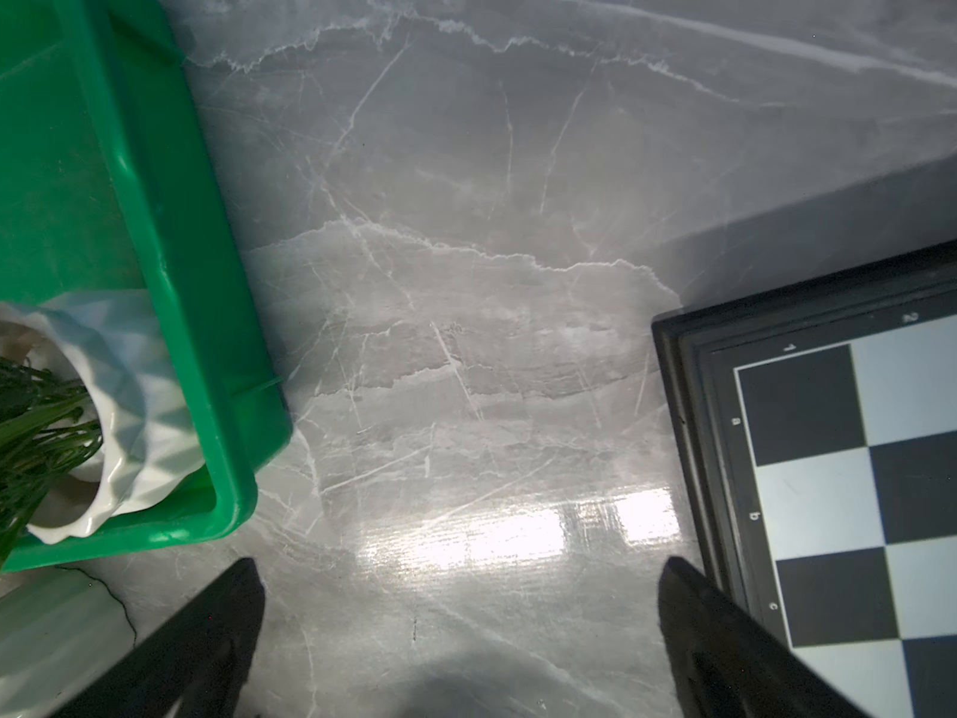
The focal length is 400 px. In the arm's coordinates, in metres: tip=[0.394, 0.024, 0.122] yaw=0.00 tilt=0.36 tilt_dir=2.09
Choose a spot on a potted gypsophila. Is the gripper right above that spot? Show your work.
Potted gypsophila: pixel (46, 435)
Spot straight below the gripper: (502, 425)
Error right in the picture ≈ -0.162 m
Error up in the picture ≈ 0.012 m (as if seen from straight overhead; perspective puts the point's pixel below the landing spot)
Picture right, in the arm's axes = (cos(yaw), sin(yaw)) = (cos(0.00), sin(0.00)) = (1.000, 0.000)
Picture up, in the arm's axes = (-sin(yaw), cos(yaw)) = (0.000, 1.000)
Move = error right × picture right + error up × picture up = -0.162 × (1.000, 0.000) + 0.012 × (0.000, 1.000) = (-0.162, 0.012) m
Goal = tip + move = (0.394, 0.024) + (-0.162, 0.012) = (0.232, 0.036) m
Length of the move = √((-0.162)² + 0.012²) = 0.162 m
Lined up (within 0.02 m)? 0.162 ≥ 0.02, so no
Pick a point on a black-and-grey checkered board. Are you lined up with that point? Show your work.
Black-and-grey checkered board: pixel (896, 425)
Spot straight below the gripper: (502, 425)
Error right in the picture ≈ 0.137 m
Error up in the picture ≈ 0.021 m
Picture right, in the arm's axes = (cos(yaw), sin(yaw)) = (cos(0.00), sin(0.00)) = (1.000, 0.000)
Picture up, in the arm's axes = (-sin(yaw), cos(yaw)) = (0.000, 1.000)
Move = error right × picture right + error up × picture up = 0.137 × (1.000, 0.000) + 0.021 × (0.000, 1.000) = (0.137, 0.021) m
Goal = tip + move = (0.394, 0.024) + (0.137, 0.021) = (0.531, 0.045) m
Length of the move = √(0.137² + 0.021²) = 0.139 m
Lined up (within 0.02 m)? 0.139 ≥ 0.02, so no
